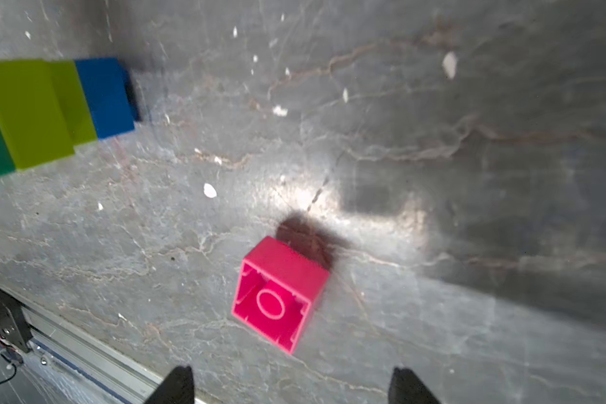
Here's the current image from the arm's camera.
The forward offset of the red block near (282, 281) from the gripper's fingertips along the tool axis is 0.04 metres.
